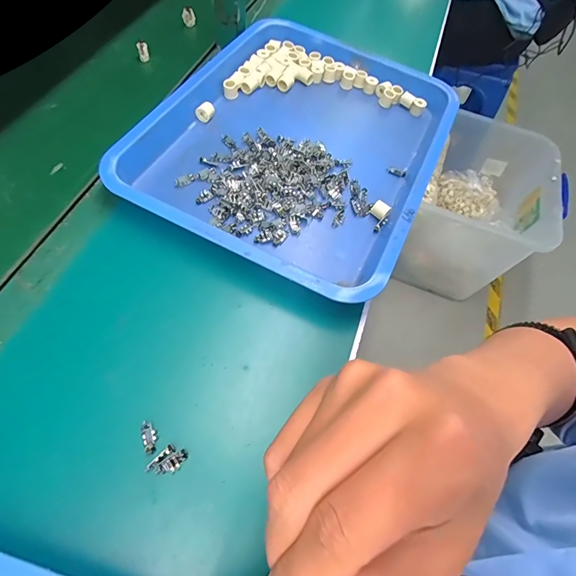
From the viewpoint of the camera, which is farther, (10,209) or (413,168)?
(413,168)

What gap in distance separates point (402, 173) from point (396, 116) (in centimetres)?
13.3

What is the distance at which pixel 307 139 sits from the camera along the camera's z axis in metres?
0.504

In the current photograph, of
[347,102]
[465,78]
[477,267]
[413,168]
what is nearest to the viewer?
[413,168]

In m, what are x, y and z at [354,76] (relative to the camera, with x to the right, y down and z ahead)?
(0.104, -0.332, 0.590)

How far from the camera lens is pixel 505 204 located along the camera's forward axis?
137.6cm

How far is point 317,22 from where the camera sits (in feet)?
3.149

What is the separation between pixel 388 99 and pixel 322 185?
226mm

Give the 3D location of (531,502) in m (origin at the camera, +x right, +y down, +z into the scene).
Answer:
(0.170, 0.150, 0.263)

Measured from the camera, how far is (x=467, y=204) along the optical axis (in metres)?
1.292

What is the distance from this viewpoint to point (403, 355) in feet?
3.640

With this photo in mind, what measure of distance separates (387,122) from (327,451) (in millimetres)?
564

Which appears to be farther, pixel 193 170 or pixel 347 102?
pixel 347 102

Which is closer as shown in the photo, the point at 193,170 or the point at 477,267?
the point at 193,170

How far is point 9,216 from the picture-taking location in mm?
418

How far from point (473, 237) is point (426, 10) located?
0.588 metres

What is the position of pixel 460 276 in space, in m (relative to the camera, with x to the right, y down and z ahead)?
(0.564, -0.037, 1.231)

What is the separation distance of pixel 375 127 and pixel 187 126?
27.7 centimetres

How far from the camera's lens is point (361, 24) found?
1037mm

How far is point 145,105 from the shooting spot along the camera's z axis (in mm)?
546

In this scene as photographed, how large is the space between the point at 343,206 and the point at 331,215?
0.069ft

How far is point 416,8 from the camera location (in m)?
0.955

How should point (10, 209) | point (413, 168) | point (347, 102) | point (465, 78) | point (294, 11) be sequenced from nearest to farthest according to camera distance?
point (10, 209) < point (413, 168) < point (347, 102) < point (294, 11) < point (465, 78)
